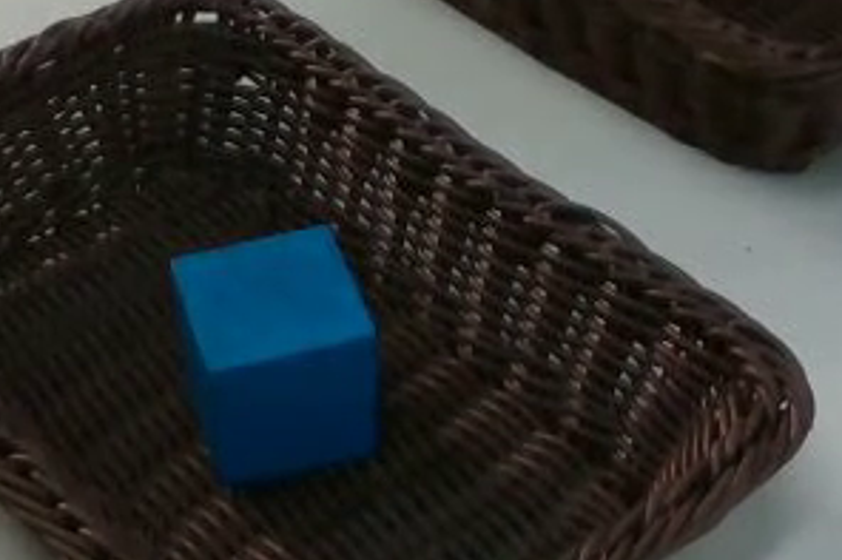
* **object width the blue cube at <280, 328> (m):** 0.05
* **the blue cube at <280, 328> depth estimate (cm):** 48
